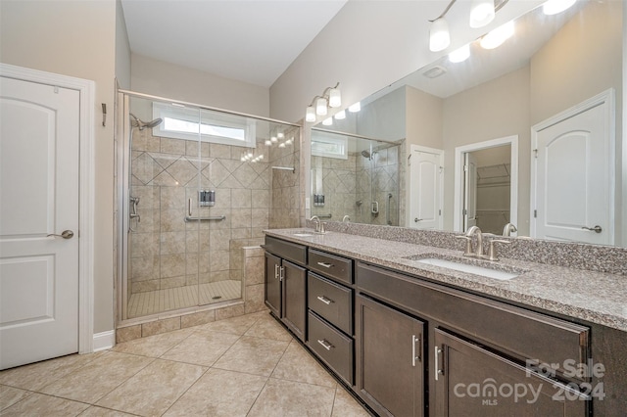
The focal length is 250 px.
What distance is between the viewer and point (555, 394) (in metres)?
0.69

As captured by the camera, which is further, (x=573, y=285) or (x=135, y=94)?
(x=135, y=94)

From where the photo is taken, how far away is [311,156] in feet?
9.57

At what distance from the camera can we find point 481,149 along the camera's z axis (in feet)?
4.73

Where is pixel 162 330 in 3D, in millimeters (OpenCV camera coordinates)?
(-1327, 1069, 2229)

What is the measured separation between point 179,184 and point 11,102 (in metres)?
1.49

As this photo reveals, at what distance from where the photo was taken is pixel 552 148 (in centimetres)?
117

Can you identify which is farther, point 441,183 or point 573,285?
point 441,183

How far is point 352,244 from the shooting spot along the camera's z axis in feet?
5.63

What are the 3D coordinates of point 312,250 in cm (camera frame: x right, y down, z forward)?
(-1, 30, 181)

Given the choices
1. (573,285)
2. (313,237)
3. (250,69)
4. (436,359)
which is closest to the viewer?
(573,285)

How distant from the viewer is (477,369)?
0.86 m

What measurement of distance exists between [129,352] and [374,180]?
234 cm

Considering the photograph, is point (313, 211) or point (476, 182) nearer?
point (476, 182)

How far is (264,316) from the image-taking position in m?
2.57

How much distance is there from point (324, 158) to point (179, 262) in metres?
2.18

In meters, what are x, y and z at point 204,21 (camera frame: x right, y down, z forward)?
(-1.11, -1.91, 2.59)

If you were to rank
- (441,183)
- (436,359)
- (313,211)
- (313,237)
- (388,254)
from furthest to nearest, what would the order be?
1. (313,211)
2. (313,237)
3. (441,183)
4. (388,254)
5. (436,359)

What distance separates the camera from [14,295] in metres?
1.74

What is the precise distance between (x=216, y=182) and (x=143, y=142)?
0.87 metres

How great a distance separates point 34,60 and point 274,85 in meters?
2.60

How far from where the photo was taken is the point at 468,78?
4.89 ft

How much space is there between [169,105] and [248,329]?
7.73 feet
